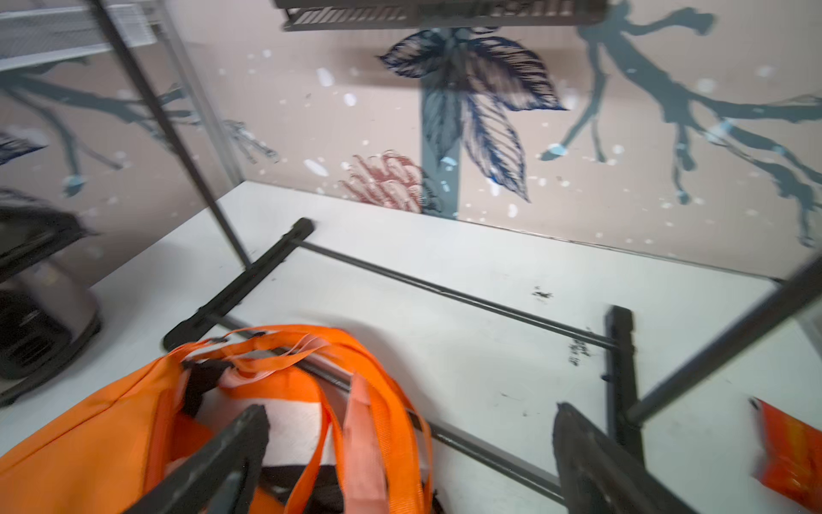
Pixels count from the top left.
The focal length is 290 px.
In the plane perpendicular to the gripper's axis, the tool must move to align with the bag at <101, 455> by 22.9 cm left and 13.3 cm down.
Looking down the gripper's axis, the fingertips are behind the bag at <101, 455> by 6.4 cm.
